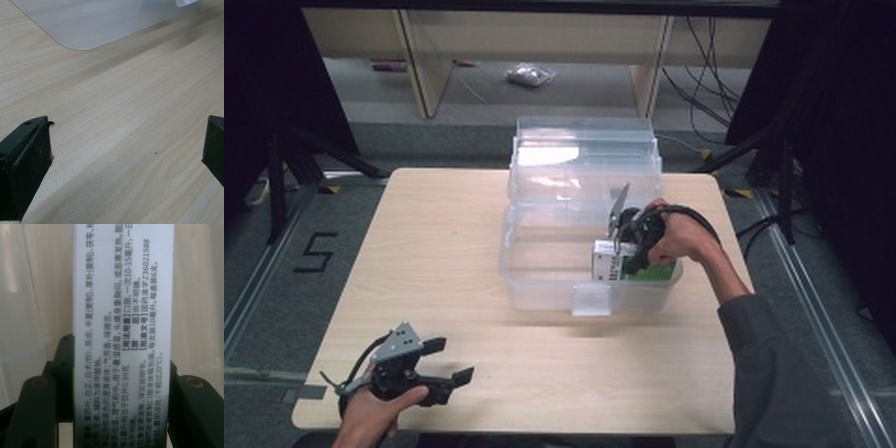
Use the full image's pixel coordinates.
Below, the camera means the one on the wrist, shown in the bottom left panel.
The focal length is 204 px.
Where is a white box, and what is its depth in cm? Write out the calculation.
Position in the image: (121, 317)
Opposite edges: (74, 335), (170, 336)
Span in pixels = √((170 - 74)² + (336 - 335)²) = 96 px
Physical span ≈ 3.1 cm
Distance = focal length · physical span / span in pixels = 204 · 3.1 / 96 = 6.6 cm
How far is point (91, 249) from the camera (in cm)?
6.2
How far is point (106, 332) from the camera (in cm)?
6.4
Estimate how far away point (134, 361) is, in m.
0.066
